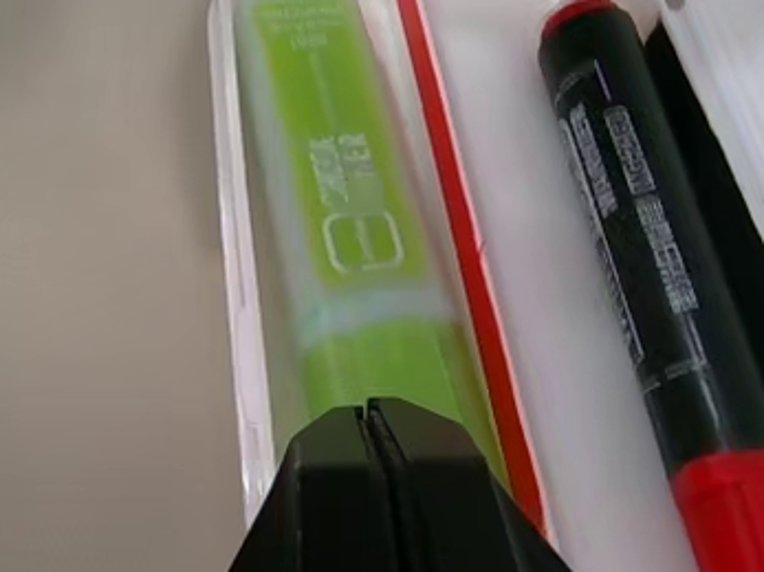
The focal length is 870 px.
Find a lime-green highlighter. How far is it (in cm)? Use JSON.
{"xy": [379, 333], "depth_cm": 13.2}
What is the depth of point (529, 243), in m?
0.161
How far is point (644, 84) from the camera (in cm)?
15.4
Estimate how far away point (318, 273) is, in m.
0.136
